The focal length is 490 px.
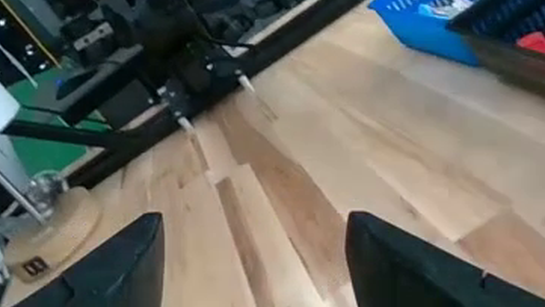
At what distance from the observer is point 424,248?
0.088 meters

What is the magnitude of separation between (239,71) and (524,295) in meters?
0.685

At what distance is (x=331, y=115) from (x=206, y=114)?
261mm

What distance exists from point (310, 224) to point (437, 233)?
0.105 metres

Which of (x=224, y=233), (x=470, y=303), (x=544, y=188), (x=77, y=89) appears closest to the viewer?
(x=470, y=303)

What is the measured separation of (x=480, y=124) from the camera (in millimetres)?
390

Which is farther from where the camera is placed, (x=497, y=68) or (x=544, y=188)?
(x=497, y=68)

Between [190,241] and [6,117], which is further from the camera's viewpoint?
[6,117]

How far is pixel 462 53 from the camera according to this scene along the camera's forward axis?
454mm

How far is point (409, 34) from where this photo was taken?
1.710 feet

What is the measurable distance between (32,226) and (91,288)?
649mm

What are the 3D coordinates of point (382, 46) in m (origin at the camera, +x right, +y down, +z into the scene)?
(0.126, -0.126, 0.587)

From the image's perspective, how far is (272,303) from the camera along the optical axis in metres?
0.354

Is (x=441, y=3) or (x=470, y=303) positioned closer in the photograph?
(x=470, y=303)

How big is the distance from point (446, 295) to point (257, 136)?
506mm

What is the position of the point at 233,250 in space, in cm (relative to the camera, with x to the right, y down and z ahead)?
(-3.6, 8.4, 42.7)

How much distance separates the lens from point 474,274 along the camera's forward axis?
7.8 centimetres

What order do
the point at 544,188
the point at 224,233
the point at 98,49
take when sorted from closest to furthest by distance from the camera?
1. the point at 544,188
2. the point at 224,233
3. the point at 98,49

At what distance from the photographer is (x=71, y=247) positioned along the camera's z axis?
590 millimetres

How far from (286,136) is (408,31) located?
6.56 inches

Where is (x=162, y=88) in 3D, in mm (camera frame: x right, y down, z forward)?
(-179, -105, 772)

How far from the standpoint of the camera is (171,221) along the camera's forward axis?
0.524 m

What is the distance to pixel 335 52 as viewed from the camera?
2.128 feet
